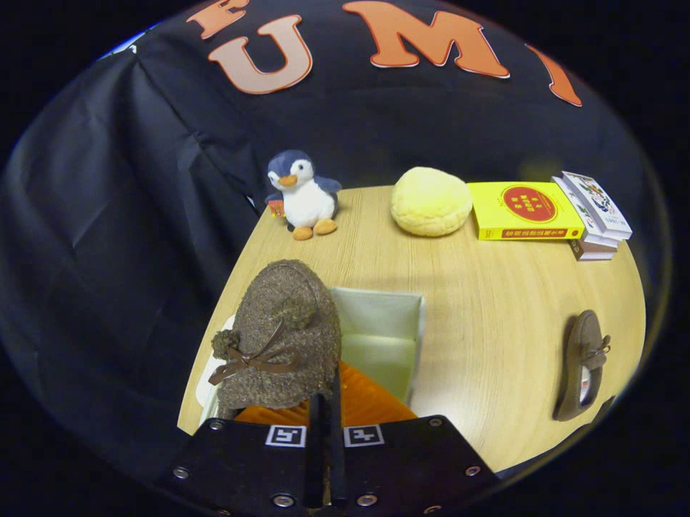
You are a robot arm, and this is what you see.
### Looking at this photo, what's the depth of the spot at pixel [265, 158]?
Its depth is about 0.761 m.

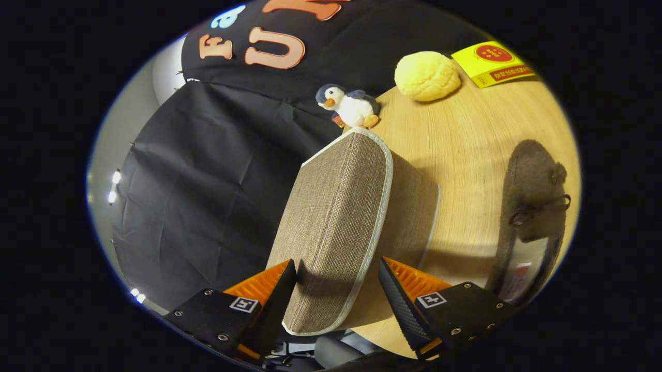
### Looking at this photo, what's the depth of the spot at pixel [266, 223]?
Its depth is about 0.850 m.

